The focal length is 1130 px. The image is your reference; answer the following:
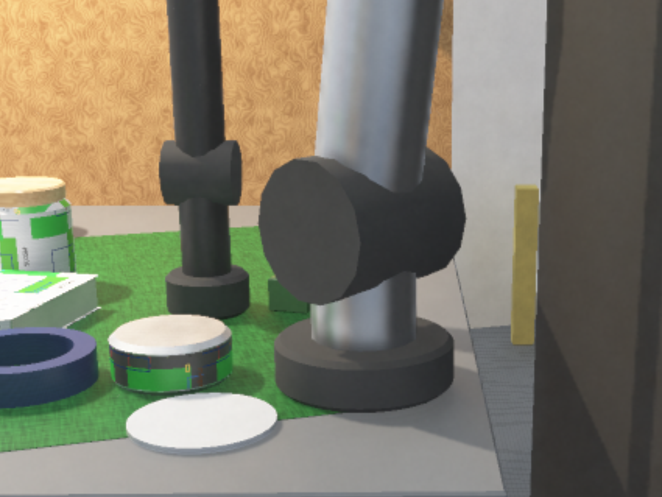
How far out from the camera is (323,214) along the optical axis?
72.0 centimetres

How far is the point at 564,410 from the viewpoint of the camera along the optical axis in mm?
1228

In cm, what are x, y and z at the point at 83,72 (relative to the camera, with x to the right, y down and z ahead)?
(-30.0, -21.3, 142.2)

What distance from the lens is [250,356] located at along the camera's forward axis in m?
0.858

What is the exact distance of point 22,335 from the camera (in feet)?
2.771

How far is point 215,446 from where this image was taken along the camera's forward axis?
0.680 meters

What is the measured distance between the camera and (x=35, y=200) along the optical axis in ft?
3.308

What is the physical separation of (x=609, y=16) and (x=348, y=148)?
0.380 meters

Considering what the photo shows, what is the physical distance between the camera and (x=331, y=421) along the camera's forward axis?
0.726 meters

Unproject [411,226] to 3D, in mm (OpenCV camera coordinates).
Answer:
(53, -14, 733)

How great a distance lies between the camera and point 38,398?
76.6 centimetres

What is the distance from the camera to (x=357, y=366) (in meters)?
0.728

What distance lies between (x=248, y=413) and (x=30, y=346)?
20.6cm

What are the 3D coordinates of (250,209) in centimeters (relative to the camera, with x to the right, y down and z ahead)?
(-10.0, -4.8, 142.3)
